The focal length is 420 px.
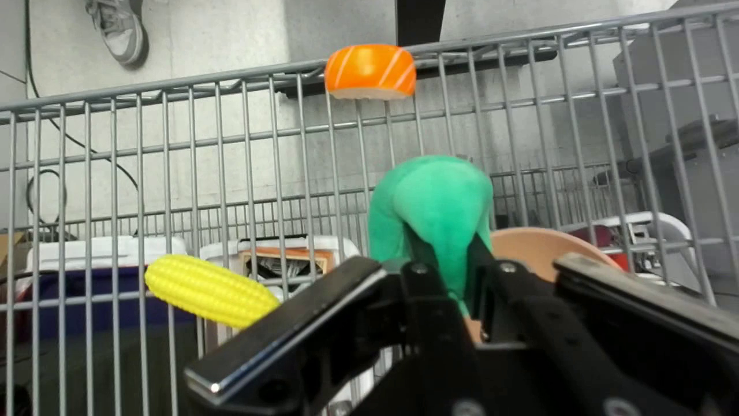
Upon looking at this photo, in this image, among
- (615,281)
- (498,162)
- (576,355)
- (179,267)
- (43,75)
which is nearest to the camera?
(576,355)

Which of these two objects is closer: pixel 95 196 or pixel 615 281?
pixel 615 281

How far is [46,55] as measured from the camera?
3.812 ft

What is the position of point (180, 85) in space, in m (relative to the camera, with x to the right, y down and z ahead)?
(-0.133, -0.087, 0.298)

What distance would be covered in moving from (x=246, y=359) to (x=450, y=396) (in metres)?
0.04

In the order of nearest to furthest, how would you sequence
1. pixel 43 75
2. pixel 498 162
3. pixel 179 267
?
pixel 179 267 < pixel 498 162 < pixel 43 75

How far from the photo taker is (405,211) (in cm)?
16.5

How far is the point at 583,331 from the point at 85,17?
1467 millimetres

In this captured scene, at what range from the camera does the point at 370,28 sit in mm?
1089

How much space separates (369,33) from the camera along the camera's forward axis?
1.09 meters

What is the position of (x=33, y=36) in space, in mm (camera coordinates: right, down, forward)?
(-931, -476, 1171)

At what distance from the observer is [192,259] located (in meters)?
0.27

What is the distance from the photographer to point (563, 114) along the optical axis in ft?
3.31

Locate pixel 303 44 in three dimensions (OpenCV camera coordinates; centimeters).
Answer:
(-17.3, -42.8, 110.0)

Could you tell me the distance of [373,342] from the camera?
0.12m

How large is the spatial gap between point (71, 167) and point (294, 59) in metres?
0.66

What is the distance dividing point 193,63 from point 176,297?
103.4 cm

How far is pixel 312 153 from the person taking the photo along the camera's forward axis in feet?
3.46

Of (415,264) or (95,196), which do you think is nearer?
(415,264)

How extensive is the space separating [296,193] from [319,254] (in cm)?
40.0

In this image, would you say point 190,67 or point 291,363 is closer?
point 291,363

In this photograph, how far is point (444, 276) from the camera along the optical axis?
154 mm

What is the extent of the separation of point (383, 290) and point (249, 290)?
162mm
